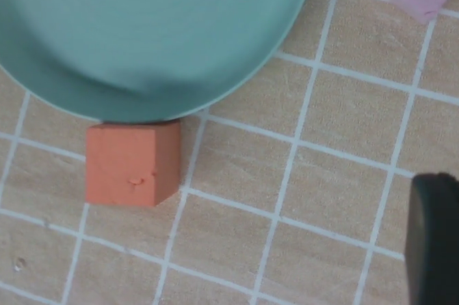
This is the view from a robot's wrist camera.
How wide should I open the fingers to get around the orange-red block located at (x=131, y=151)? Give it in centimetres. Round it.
5 centimetres
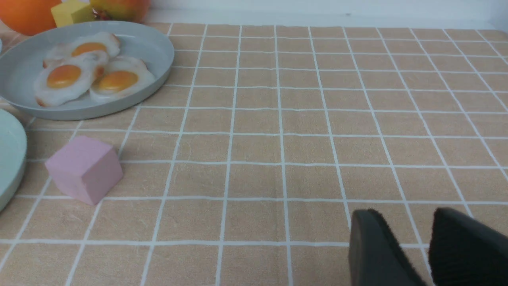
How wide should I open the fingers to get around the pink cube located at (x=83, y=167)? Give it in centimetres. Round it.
5 centimetres
